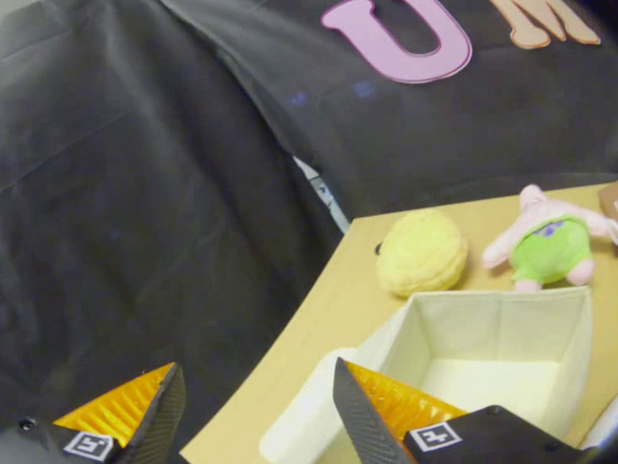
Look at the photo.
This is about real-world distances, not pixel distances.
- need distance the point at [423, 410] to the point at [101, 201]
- Looks like 66.9 cm.
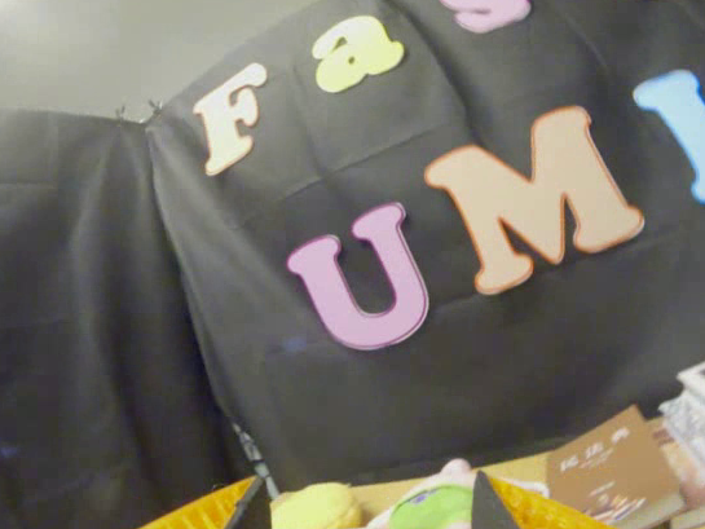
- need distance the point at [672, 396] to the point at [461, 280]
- Looks like 52.7 cm.
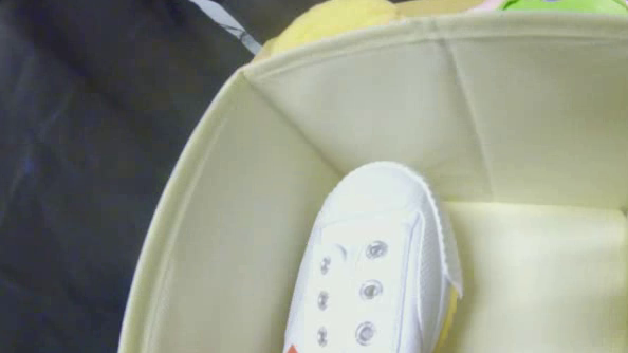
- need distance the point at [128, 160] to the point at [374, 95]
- Looks like 55.1 cm.
